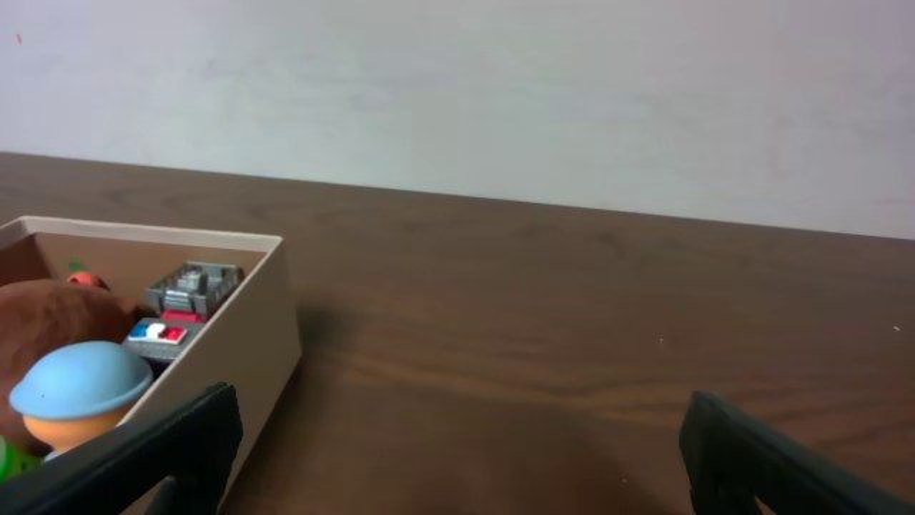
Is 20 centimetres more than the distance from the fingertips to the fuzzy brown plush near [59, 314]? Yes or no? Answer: no
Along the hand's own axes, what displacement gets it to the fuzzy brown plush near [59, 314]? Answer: 22.0 centimetres left, 6.4 centimetres down, 14.5 centimetres forward
